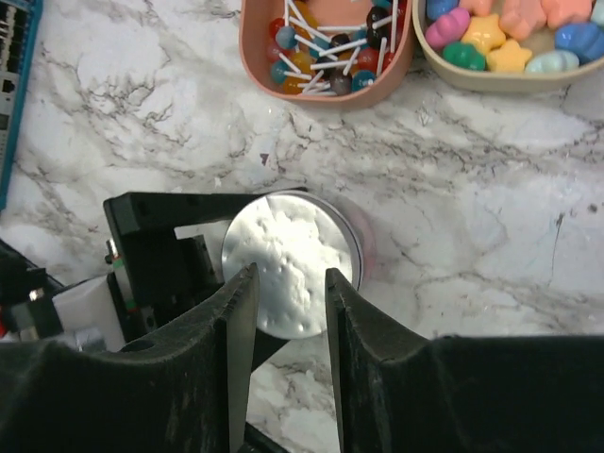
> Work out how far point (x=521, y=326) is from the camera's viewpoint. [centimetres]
Depth: 22.4 cm.
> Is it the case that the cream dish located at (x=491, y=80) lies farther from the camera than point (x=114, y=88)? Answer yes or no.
No
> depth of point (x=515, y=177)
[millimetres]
Roughly 216 mm.
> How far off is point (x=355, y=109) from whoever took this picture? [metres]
The depth is 0.245 m.
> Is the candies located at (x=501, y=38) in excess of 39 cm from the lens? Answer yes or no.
No
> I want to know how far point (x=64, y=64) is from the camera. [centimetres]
Close to 34.5 cm.
